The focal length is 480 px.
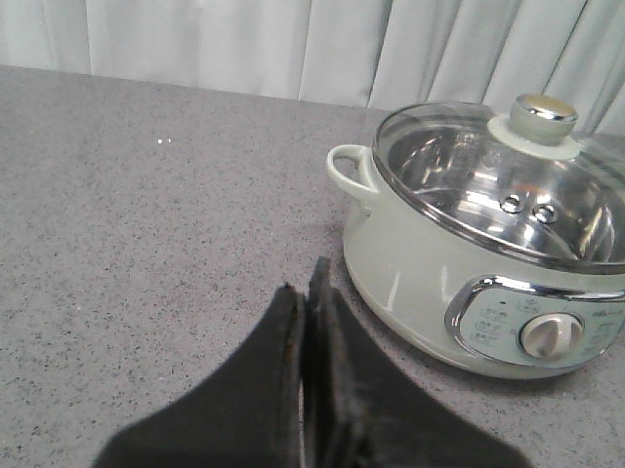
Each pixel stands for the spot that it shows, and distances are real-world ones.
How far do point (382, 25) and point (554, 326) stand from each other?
1.769ft

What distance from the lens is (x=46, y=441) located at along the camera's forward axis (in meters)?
0.299

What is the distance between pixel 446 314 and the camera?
0.338 meters

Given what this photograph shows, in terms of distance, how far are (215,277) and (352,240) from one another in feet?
0.419

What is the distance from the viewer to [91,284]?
40.5 cm

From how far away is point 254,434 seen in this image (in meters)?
0.058

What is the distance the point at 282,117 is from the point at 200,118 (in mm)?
121

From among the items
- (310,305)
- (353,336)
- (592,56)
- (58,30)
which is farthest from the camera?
(592,56)

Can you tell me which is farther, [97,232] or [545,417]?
[97,232]

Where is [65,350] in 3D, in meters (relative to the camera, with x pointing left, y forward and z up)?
(0.180, 0.352, -0.101)

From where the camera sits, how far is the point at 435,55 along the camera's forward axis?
2.451 feet

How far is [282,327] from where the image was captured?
100 mm

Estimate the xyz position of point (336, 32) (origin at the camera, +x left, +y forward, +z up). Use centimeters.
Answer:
(-3.4, 71.4, 26.7)

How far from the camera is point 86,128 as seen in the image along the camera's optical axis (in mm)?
607

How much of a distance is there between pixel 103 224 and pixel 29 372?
6.50 inches

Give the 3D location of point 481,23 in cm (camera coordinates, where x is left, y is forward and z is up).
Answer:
(-25.2, 72.2, 28.2)

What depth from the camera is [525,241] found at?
44.9 cm

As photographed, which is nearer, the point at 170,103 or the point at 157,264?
the point at 157,264

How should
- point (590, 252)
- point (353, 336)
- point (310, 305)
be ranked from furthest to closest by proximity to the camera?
point (590, 252) > point (310, 305) > point (353, 336)

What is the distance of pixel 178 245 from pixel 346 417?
16.32 inches

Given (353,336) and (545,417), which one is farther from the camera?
(545,417)

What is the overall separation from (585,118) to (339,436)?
0.923 m

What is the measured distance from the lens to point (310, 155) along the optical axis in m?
0.638
